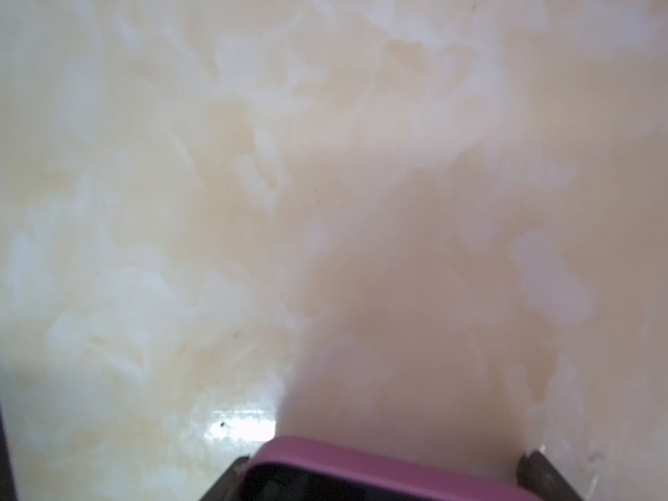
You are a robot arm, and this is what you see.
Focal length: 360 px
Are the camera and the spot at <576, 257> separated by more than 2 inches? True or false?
true
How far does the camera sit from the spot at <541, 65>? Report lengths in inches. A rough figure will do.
3
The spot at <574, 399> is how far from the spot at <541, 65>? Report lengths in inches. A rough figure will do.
3
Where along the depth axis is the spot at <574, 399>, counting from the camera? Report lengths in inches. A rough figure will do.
3
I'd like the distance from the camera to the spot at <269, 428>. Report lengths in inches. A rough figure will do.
4
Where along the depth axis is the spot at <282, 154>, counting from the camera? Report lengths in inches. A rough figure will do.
4
